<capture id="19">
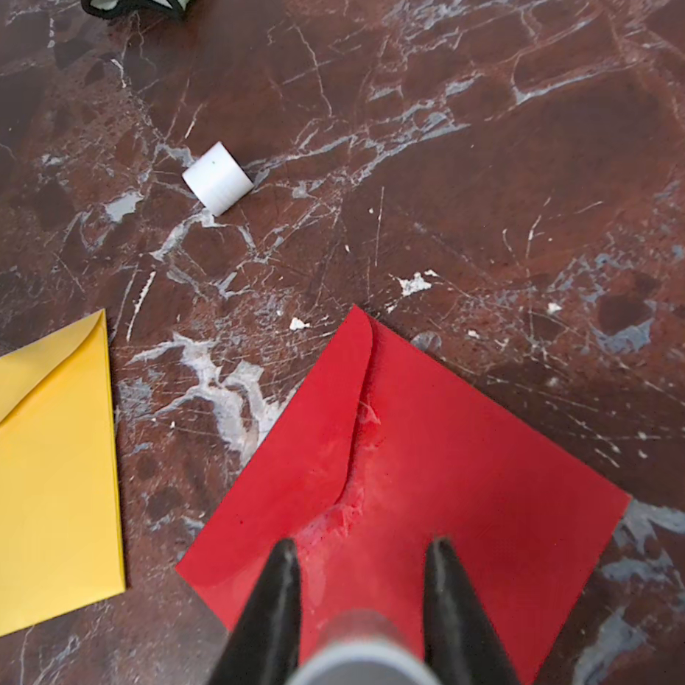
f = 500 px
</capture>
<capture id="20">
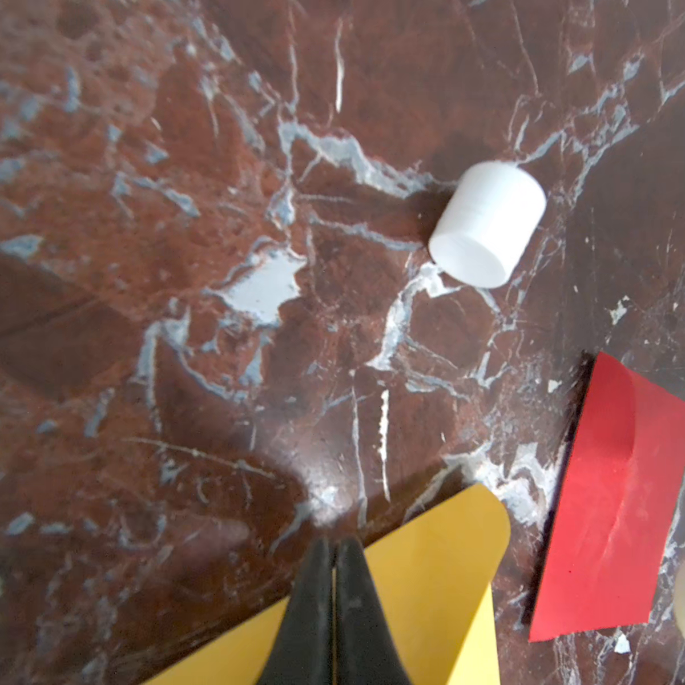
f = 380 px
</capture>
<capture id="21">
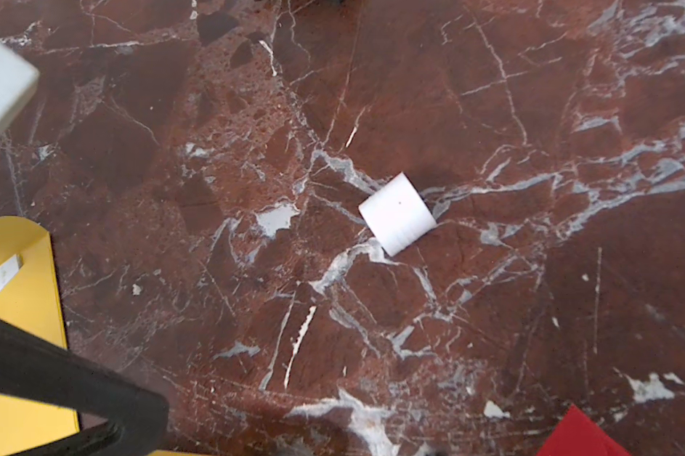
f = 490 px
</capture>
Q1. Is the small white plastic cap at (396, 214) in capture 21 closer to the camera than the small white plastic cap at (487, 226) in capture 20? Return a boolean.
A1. false

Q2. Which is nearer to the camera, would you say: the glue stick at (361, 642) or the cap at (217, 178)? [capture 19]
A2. glue stick

